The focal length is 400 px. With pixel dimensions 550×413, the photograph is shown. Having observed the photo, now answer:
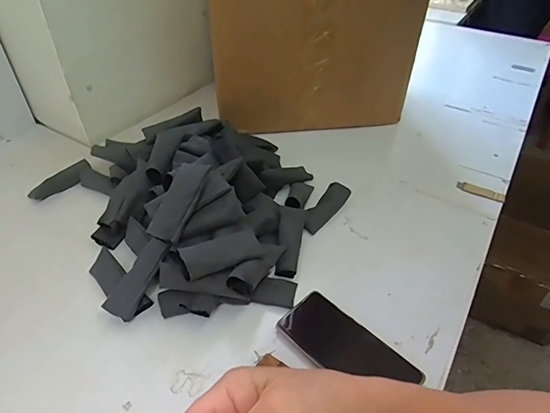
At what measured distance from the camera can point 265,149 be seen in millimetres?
719

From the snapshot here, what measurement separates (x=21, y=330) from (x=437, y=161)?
0.703 m

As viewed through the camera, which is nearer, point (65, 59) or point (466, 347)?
point (65, 59)

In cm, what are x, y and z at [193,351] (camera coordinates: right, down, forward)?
(-9.5, 16.9, 46.2)

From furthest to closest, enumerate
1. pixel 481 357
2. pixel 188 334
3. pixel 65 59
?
pixel 481 357 → pixel 65 59 → pixel 188 334

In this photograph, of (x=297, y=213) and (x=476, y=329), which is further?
(x=476, y=329)

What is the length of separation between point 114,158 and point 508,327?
51.97 inches

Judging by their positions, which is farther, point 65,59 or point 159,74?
point 159,74

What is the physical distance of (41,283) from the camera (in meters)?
0.543

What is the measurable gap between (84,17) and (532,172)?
1332 millimetres

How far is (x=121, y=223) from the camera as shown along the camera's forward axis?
0.569 m

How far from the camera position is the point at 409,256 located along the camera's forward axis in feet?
1.938

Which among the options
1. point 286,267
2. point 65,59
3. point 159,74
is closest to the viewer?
point 286,267

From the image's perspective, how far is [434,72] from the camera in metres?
1.204

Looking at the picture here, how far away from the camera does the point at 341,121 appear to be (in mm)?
850

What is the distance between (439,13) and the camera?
139.3 centimetres

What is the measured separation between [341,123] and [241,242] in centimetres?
46.1

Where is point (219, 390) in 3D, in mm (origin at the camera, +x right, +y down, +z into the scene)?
(-31, 104, 224)

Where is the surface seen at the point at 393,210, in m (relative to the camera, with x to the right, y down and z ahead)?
(0.194, 0.007, 0.651)

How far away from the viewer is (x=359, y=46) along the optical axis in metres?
0.740

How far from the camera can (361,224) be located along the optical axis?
624 mm

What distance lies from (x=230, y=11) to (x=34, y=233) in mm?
471

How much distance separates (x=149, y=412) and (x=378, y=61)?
2.270 ft
